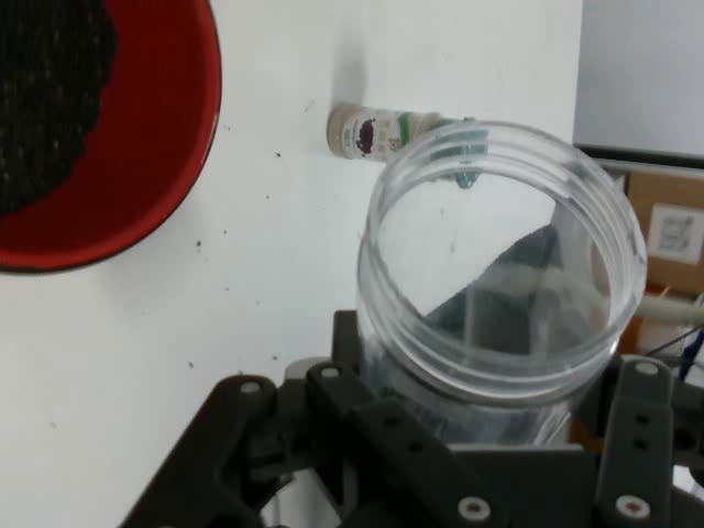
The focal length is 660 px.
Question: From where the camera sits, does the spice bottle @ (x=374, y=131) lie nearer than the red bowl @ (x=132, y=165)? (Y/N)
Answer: N

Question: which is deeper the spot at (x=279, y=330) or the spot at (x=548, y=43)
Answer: the spot at (x=548, y=43)

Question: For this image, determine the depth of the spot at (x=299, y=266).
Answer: ~462 mm

